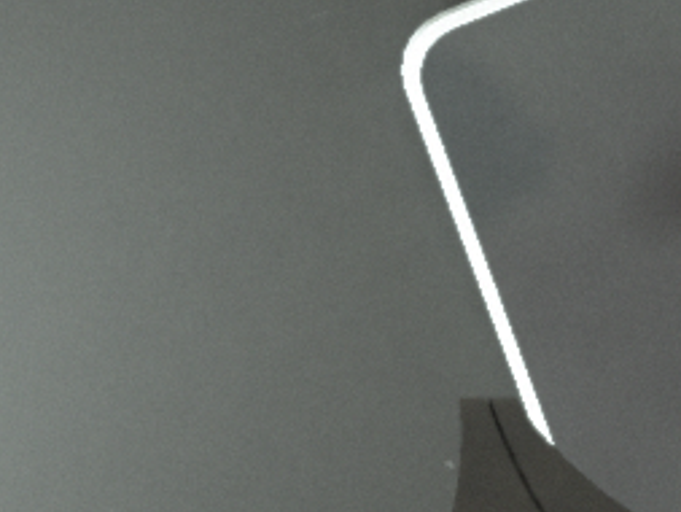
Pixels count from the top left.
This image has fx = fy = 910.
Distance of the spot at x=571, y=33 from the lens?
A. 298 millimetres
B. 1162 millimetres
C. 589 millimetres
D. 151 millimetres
D

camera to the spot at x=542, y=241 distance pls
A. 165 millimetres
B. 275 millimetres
A

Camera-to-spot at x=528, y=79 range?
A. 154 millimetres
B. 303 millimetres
A

